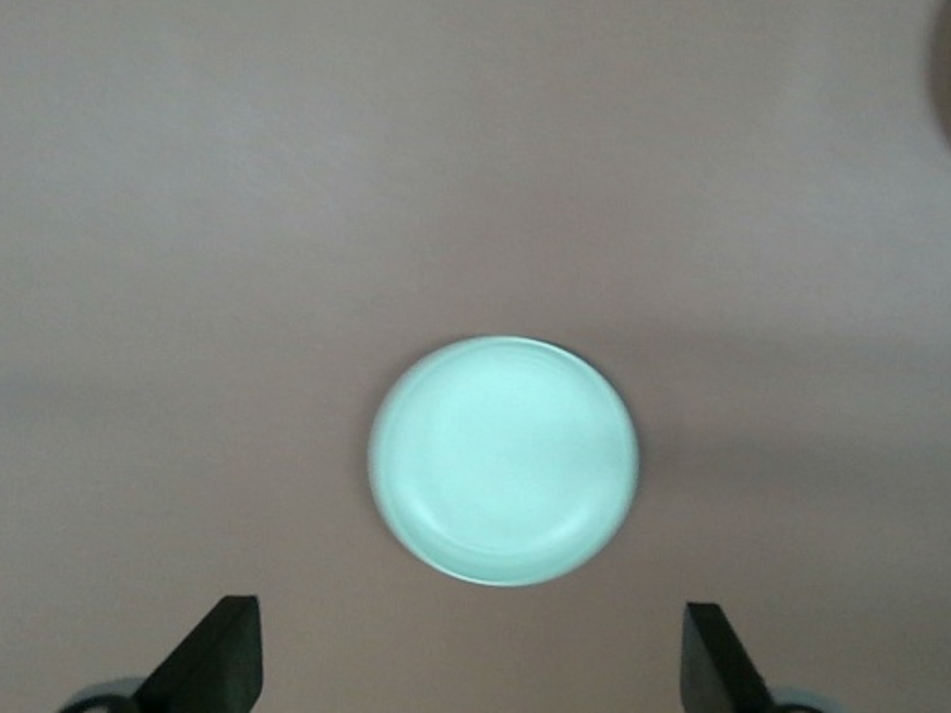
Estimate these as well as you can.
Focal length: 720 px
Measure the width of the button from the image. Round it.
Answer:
Not visible
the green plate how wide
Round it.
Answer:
21cm
